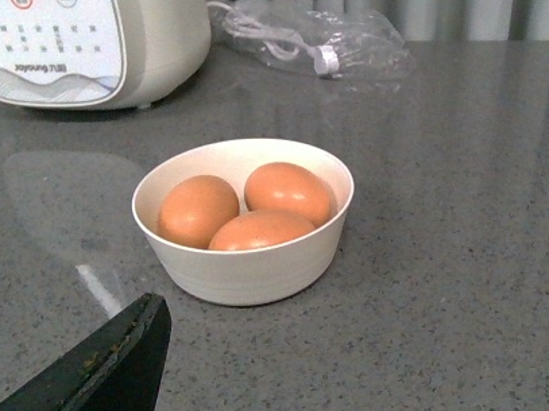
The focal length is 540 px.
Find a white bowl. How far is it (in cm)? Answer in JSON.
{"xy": [254, 276], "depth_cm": 25.5}
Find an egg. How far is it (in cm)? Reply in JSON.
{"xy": [277, 185], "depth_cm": 30.7}
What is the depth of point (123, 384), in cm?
8.2
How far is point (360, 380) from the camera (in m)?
0.237
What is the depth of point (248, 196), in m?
0.315
